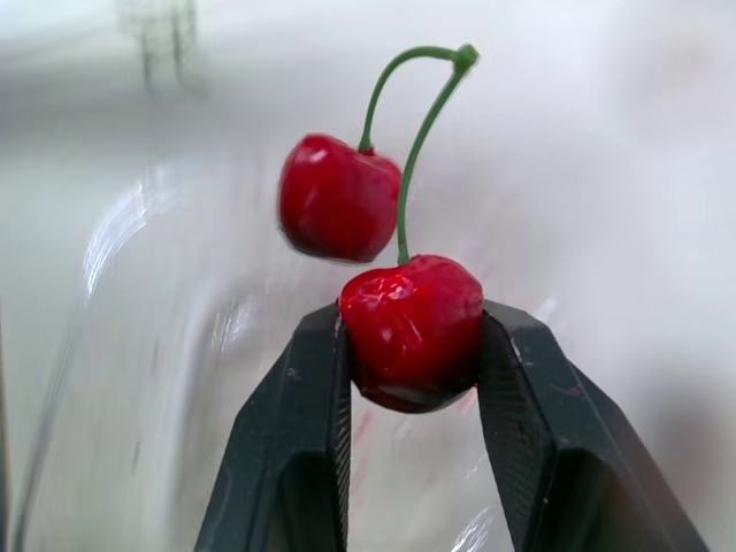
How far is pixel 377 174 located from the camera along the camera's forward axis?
0.11 m

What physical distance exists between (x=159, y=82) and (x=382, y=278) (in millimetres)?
266

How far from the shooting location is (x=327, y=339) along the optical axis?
3.05 inches

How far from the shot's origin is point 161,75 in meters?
0.28

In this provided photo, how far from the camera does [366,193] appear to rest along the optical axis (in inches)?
4.21

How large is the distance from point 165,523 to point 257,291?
0.11 metres

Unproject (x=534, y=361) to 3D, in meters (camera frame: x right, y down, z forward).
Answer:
(0.025, 0.013, 0.068)

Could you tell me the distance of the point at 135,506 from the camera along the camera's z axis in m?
0.19

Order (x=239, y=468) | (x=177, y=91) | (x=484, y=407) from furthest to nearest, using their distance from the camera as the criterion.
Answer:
(x=177, y=91), (x=484, y=407), (x=239, y=468)

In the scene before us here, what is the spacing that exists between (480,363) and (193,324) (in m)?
0.17

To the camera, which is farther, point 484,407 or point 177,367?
point 177,367

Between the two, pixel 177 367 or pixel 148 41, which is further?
pixel 148 41

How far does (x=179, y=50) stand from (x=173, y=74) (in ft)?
0.07

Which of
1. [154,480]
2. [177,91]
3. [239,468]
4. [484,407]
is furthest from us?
[177,91]

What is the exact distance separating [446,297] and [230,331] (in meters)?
0.16

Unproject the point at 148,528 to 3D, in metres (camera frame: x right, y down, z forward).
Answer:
(-0.092, 0.105, 0.186)

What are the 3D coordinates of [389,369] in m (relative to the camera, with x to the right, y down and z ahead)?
(0.003, 0.016, 0.079)

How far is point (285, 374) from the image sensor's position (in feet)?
0.23

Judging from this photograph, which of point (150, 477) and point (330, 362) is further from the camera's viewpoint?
point (150, 477)

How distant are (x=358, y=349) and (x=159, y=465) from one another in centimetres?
16.0

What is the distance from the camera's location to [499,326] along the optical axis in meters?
0.08

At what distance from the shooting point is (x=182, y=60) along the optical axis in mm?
288

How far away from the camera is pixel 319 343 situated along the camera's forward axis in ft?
0.25
